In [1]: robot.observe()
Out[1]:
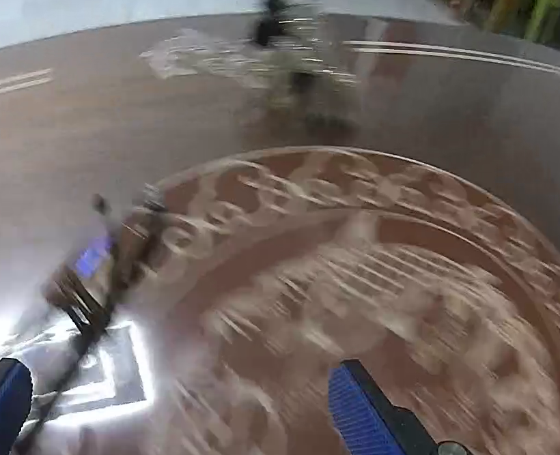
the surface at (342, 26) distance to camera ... 39 centimetres
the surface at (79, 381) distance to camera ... 15 centimetres
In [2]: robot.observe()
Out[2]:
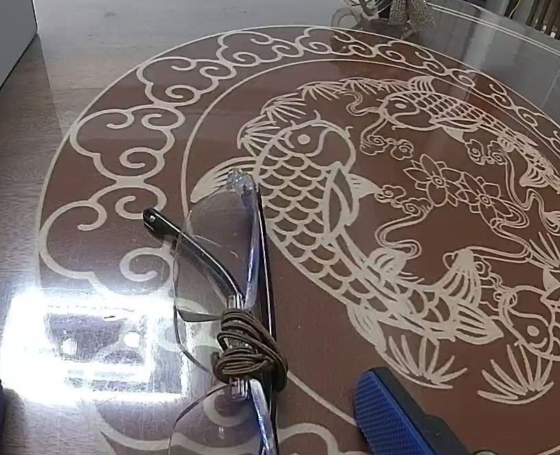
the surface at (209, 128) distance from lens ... 19 centimetres
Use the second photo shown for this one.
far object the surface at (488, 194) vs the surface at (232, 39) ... The surface at (232, 39)
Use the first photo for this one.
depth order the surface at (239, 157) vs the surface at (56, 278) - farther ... The surface at (239, 157)
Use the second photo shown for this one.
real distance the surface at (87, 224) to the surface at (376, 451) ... 12 centimetres
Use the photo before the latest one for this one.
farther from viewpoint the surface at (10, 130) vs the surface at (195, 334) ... The surface at (10, 130)
